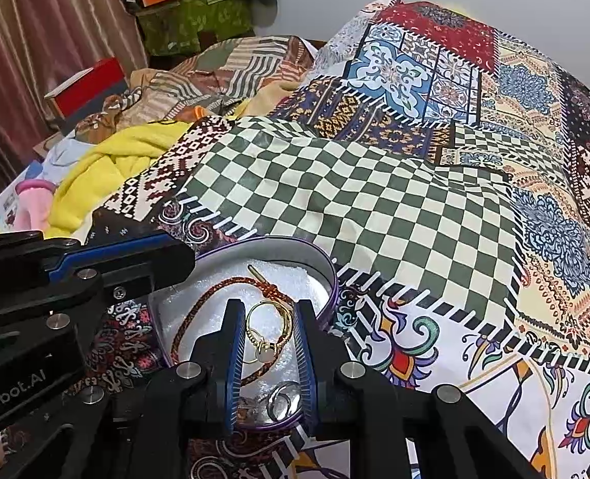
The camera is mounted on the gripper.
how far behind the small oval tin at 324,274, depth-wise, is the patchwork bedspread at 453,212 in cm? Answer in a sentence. Depth-wise, the patchwork bedspread at 453,212 exceeds the small oval tin at 324,274 by 3.2 centimetres.
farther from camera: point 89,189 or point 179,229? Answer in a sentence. Ranking point 89,189 and point 179,229 by depth, the farther comes out as point 89,189.
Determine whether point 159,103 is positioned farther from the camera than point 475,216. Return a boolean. True
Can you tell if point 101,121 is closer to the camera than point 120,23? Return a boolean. True
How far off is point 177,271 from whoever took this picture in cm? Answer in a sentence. Relative to the camera, point 177,271 sits at a depth of 12.3 centimetres.
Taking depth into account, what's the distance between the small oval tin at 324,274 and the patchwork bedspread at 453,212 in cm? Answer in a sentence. The distance from the small oval tin at 324,274 to the patchwork bedspread at 453,212 is 10.3 centimetres.
